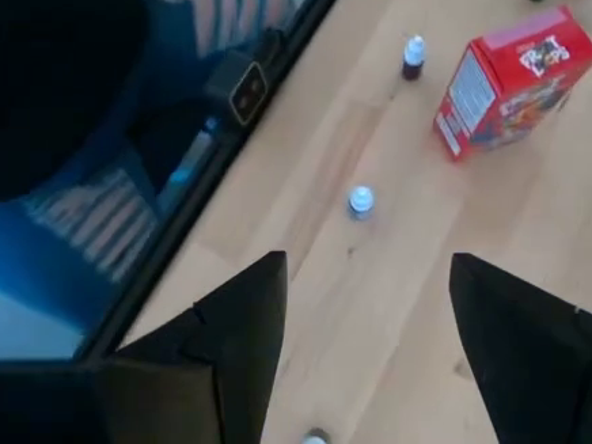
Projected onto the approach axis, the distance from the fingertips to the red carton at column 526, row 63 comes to 18cm.
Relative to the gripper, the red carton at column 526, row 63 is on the right.
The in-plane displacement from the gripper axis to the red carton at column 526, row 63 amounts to 11cm to the right and 4cm up.
